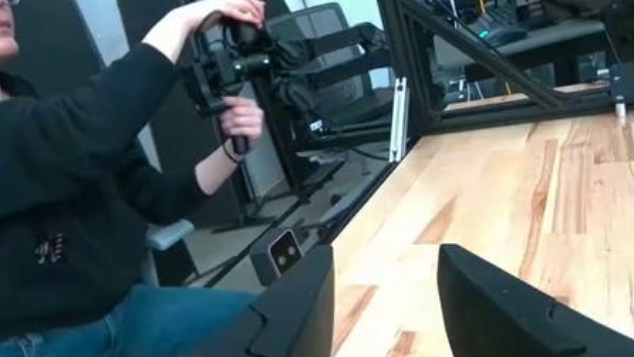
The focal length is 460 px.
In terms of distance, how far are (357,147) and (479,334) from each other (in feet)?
2.667

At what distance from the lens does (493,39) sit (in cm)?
103.5

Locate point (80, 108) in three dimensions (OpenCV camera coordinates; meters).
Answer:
(-0.292, -0.086, 0.594)

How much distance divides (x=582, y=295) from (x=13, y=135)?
615 millimetres

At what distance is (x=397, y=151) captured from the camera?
2.447 feet

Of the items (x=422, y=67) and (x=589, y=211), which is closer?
(x=589, y=211)

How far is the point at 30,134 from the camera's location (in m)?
0.567

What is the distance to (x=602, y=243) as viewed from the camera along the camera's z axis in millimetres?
378

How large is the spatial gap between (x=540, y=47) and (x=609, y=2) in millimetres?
552

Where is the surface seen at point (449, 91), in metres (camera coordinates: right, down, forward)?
(0.243, -0.158, 0.831)

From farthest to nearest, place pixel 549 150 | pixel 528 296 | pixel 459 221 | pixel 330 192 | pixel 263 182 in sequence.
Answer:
pixel 263 182 > pixel 330 192 > pixel 549 150 > pixel 459 221 > pixel 528 296

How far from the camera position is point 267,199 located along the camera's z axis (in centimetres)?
325.9

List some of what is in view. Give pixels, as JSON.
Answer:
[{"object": "seated person", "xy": [13, 211]}]

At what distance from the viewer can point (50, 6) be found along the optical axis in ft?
5.528

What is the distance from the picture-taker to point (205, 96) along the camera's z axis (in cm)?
63.4

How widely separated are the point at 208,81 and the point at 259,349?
609mm

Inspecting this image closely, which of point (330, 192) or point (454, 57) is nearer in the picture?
point (454, 57)

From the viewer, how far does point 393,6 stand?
73.8 centimetres
